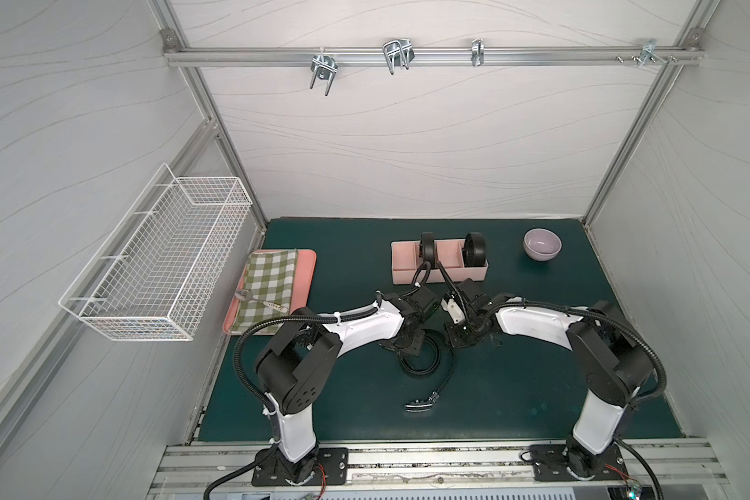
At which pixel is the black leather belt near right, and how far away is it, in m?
(426, 249), 0.985 m
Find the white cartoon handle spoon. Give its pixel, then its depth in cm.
(243, 294), 100.1 cm
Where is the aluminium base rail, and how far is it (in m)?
(195, 466), 0.761 m
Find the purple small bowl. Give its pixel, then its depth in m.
(539, 244), 1.138 m
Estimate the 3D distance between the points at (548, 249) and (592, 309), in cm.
60.1
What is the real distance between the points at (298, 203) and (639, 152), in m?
1.10
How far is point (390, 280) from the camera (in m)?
1.06
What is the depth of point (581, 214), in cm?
127.5
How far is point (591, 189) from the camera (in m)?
1.18
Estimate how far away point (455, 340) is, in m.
0.83
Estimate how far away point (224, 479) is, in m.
0.62
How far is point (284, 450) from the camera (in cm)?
61.8
